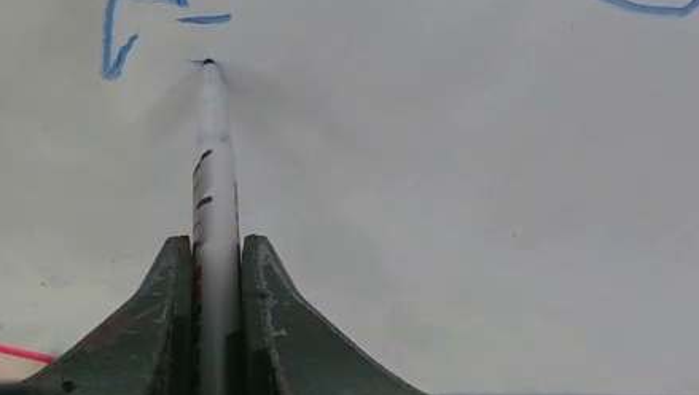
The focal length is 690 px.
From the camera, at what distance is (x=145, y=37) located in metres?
0.173

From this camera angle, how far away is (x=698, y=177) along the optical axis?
218mm

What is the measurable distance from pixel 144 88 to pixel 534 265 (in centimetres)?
14.4

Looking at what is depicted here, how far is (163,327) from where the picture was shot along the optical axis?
0.087 meters

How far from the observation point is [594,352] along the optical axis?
290 mm

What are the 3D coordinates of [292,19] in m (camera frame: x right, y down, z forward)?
(-0.015, -0.045, 0.171)

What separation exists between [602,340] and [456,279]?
0.231 ft

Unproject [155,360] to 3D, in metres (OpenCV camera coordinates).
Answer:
(-0.022, 0.018, 0.076)

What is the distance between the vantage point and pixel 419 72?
0.608 ft

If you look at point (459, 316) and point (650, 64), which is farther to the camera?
point (459, 316)

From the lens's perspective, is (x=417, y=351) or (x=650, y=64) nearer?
(x=650, y=64)

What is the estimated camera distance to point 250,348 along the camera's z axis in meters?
0.085

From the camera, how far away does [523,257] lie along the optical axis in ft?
0.800

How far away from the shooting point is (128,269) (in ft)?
0.813

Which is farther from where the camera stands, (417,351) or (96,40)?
(417,351)

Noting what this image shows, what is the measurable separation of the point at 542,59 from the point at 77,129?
5.17 inches

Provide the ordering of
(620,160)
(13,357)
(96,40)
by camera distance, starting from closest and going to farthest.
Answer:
(96,40) < (620,160) < (13,357)

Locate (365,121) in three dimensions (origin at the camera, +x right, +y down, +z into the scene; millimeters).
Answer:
(4, -22, 197)

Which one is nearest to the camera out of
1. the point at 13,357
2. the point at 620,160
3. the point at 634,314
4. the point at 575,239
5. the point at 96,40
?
the point at 96,40

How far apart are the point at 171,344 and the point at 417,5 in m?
0.116

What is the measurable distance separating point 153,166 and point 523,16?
114 mm

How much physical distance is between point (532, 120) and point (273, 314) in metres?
0.126

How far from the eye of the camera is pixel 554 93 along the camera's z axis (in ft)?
0.630
